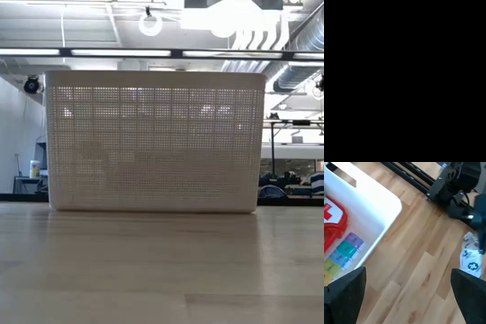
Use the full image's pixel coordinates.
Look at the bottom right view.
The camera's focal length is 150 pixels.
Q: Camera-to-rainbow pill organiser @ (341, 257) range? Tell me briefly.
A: It's about 414 millimeters away.
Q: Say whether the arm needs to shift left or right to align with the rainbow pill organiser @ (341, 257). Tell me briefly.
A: Left, that's it.
